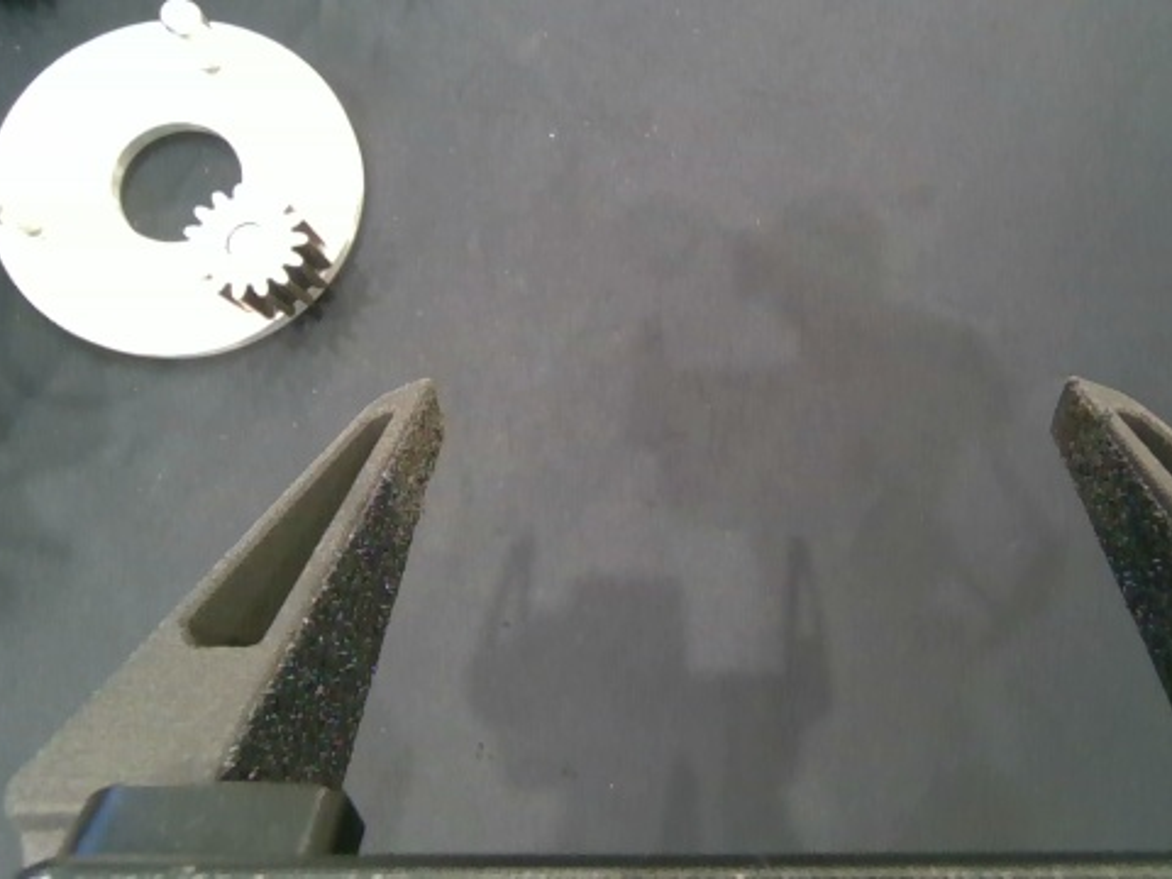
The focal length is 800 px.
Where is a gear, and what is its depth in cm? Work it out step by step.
Location: (264, 257)
Edge pixels: (212, 202), (303, 304)
Size in pixels = sqrt((303 - 212)^2 + (304 - 202)^2) = 137 px
True size ≈ 5.0 cm
Distance = focal length * true size / size in pixels = 800 * 5.0 / 137 = 29.2 cm
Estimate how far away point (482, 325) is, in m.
0.311
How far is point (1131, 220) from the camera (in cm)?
33.5
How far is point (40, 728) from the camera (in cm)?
27.8
